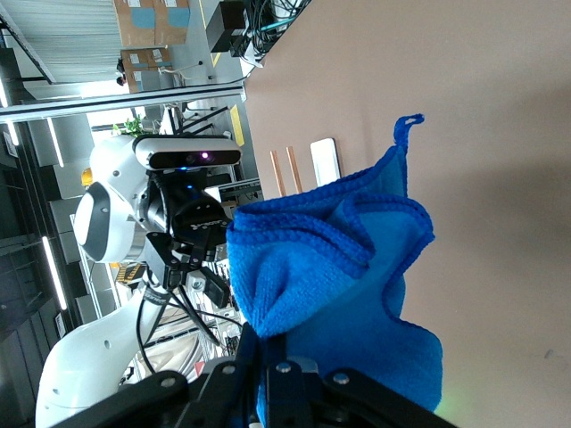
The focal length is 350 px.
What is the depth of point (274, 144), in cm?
120.9
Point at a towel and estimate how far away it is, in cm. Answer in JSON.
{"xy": [319, 258], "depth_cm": 14.2}
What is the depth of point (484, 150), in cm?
48.6
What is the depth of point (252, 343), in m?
0.14
